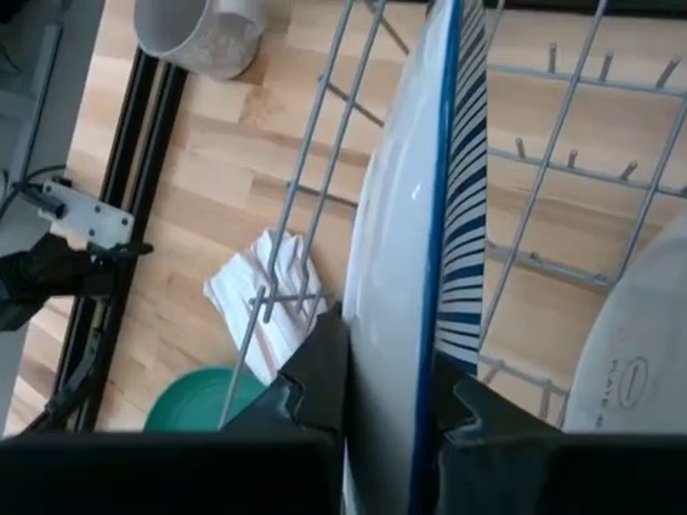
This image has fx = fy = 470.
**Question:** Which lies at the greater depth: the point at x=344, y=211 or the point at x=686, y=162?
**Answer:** The point at x=344, y=211.

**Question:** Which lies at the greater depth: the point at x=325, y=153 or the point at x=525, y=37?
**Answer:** The point at x=325, y=153.

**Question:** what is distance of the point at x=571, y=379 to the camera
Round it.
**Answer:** 14 inches.

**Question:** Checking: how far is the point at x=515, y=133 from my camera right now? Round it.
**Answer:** 15 inches.

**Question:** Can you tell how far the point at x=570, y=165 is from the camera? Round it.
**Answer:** 14 inches.

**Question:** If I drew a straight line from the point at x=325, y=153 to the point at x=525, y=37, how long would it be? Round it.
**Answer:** 8 inches.

